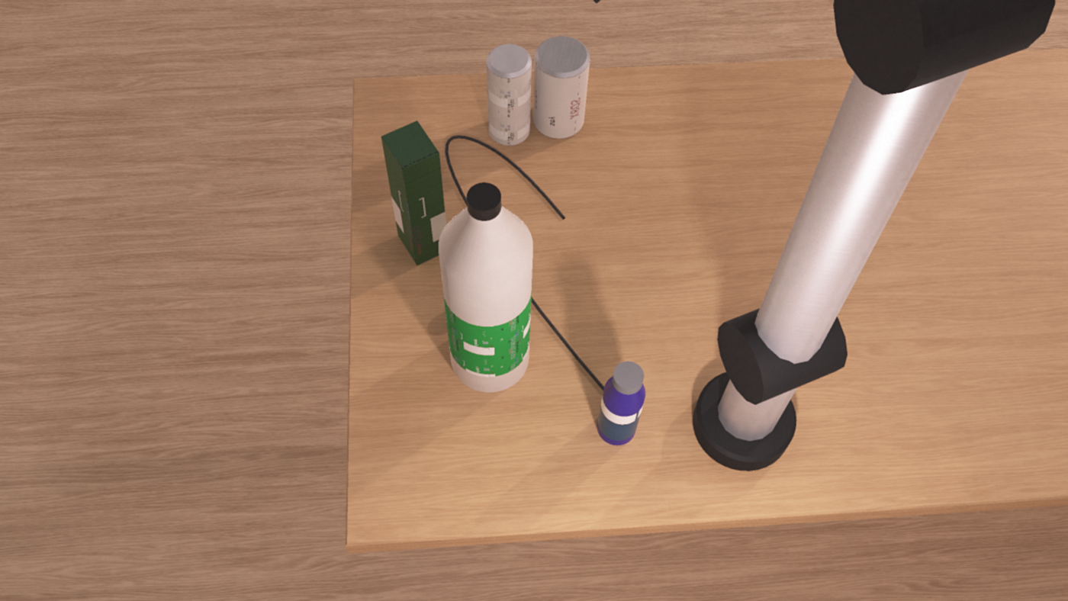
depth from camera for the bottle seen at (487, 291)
94.2 cm.
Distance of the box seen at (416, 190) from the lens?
109.1 cm.
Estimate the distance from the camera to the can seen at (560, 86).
122.1 cm.
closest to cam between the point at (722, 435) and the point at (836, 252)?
The point at (836, 252).
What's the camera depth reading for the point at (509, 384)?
113.3 cm.
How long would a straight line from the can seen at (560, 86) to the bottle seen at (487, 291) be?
38.0 cm.
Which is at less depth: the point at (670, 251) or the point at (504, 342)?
The point at (504, 342).
